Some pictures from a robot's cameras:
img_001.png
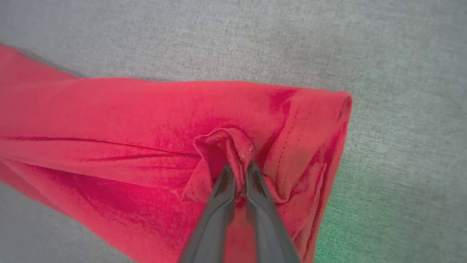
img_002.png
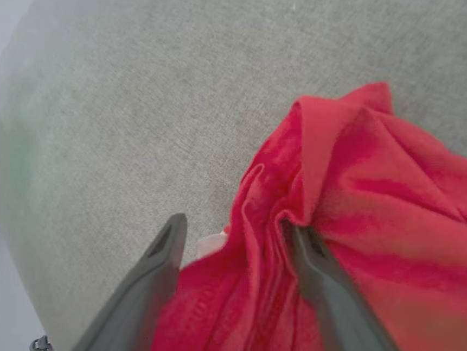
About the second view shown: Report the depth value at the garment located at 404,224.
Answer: It's 8.6cm away.
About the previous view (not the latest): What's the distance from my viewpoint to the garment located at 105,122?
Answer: I'd say 13.2cm.
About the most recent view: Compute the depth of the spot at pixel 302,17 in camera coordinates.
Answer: 13.3cm or so.
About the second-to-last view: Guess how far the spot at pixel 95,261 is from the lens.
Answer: The depth is 14.4cm.
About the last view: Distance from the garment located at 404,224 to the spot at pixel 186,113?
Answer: ~11.8cm
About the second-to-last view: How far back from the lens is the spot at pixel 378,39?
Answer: It's about 11.2cm away.
